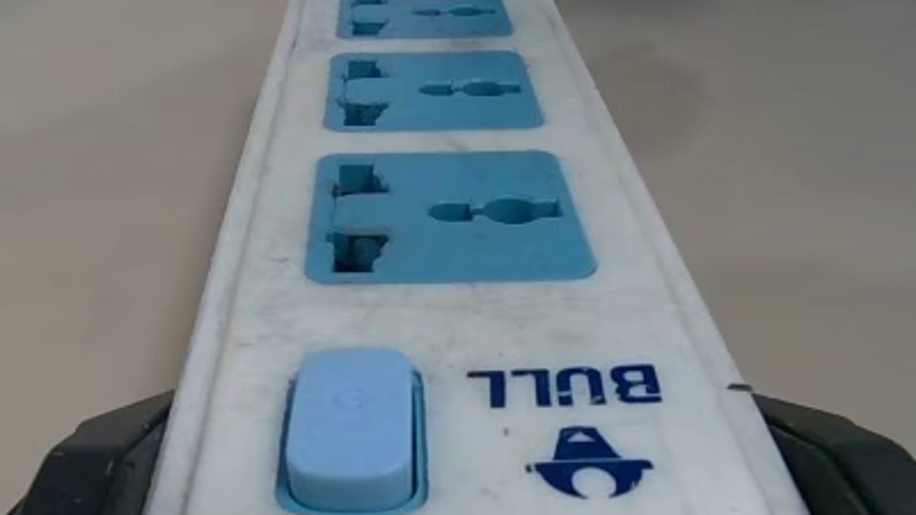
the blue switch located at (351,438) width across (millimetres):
12
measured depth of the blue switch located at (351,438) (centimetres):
7.5
